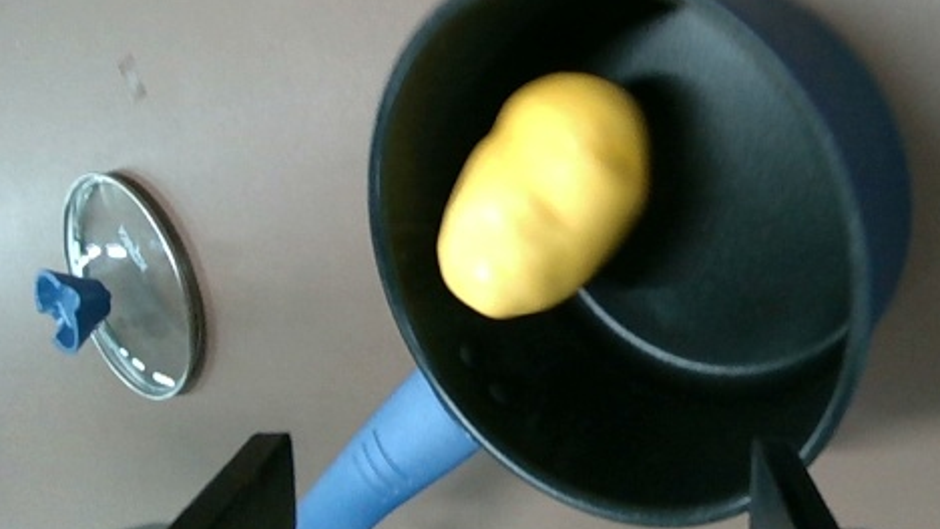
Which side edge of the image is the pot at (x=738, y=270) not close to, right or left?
left
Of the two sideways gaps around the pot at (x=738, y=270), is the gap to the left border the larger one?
yes
